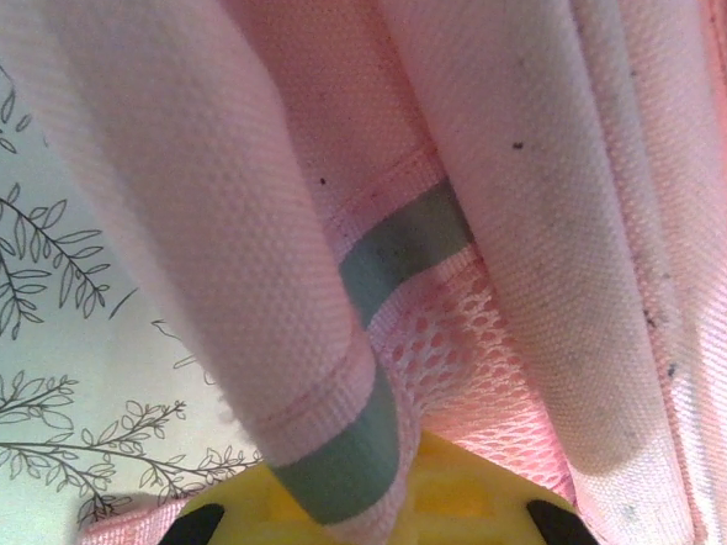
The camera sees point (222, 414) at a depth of 12.8 cm.
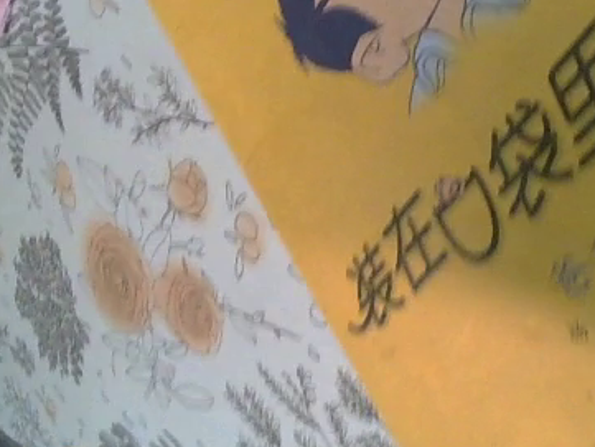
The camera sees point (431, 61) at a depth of 11.4 cm.
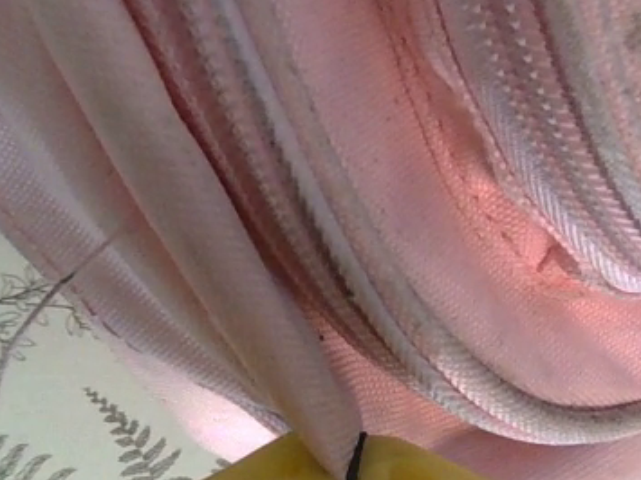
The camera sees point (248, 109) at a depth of 7.7 cm.
